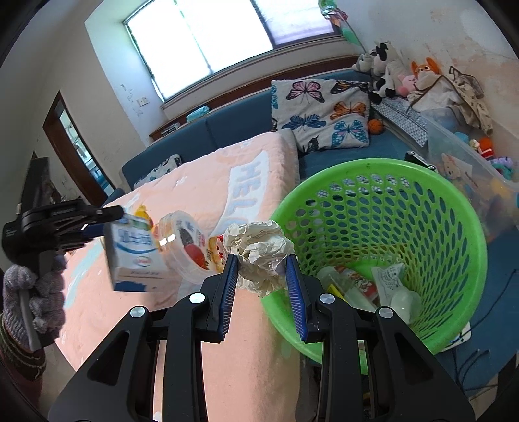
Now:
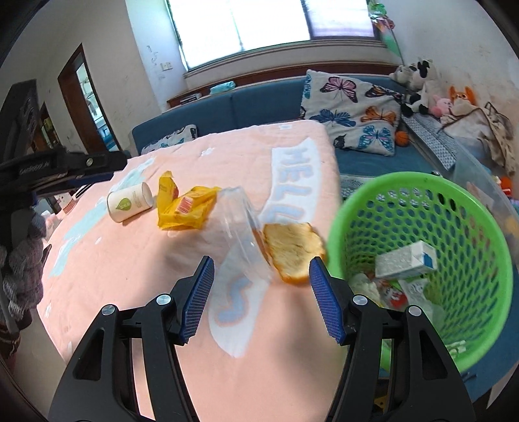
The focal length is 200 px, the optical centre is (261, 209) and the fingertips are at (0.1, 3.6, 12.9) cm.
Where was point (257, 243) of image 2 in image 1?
[193, 260]
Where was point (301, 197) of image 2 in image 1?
[247, 209]
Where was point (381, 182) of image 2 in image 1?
[320, 177]
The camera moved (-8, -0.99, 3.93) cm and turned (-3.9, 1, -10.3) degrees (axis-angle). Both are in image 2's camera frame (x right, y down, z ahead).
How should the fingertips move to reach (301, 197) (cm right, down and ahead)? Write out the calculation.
In image 1: (247, 209)
Lens distortion: small
Corrected for the turn = (247, 209) rotated by (3.9, -1, 10.3) degrees = (245, 193)
Disparity in x = 245 - 301 = -56 px
Pixels from centre = 245 - 261 = -16 px
Depth = (focal length · move right - pixels from centre · move ahead) / disparity = (200 · (-8) - (-16) · 3.93) / (-56) = (-1600 - (-62.88)) / (-56) = -1537.12 / (-56) = 27.4 cm
Right of the camera = (x - centre x) · depth / focal length = (301 - 261) · 27.4 / 200 = 5.5 cm
Down from the camera = (y - centre y) · depth / focal length = (197 - 209) · 27.4 / 200 = -1.6 cm
Offset = (right, down, depth) - fingertips = (5.5, -1.6, 27.4) - (0.1, 3.6, 12.9) = (5.4, -5.2, 14.5) cm
If I closed now, would that point be between the fingertips? no
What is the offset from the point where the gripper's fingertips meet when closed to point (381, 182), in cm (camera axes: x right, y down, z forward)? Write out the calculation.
In image 1: (320, 177)
Lens distortion: too large to triangulate
Depth ≈ 23.7 cm
Right of the camera ≈ 16.5 cm
Down from the camera ≈ -3.6 cm
Offset = (right, down, depth) - fingertips = (16.5, -3.6, 23.7) - (0.1, 3.6, 12.9) = (16.4, -7.2, 10.8) cm
If I closed now, would that point be between the fingertips? no
